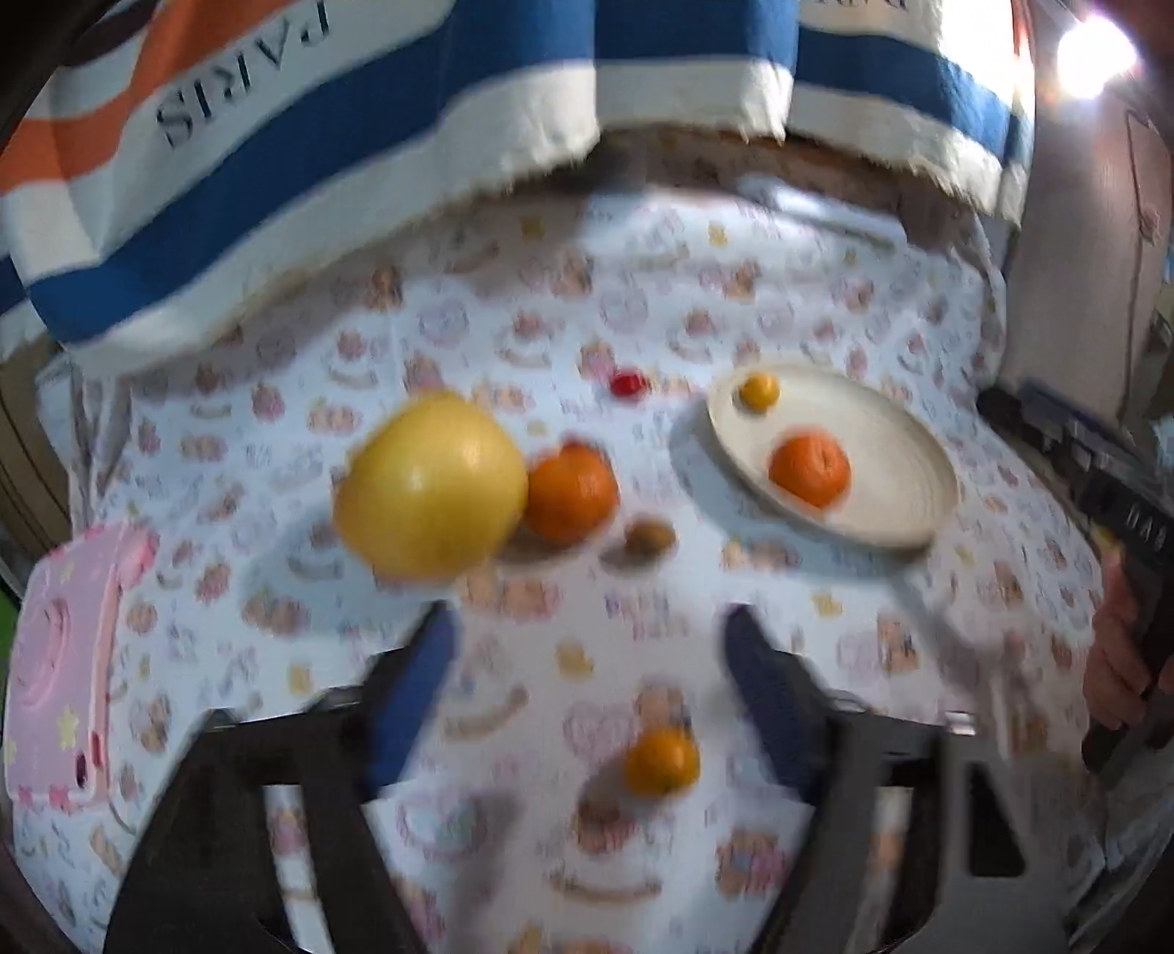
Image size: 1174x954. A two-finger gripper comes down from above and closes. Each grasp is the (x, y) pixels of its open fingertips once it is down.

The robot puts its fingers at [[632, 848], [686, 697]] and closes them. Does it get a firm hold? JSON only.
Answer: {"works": true}

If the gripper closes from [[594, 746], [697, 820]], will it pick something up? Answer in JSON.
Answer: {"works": true}

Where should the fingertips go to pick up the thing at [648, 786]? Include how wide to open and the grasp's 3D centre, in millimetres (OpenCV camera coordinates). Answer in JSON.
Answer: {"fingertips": [[610, 732], [702, 808]], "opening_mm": 49, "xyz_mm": [27, 108, 147]}

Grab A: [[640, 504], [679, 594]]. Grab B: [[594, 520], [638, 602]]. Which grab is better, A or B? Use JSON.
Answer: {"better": "A", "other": "slips"}

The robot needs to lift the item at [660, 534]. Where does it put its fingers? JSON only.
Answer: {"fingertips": [[594, 558], [696, 534]]}

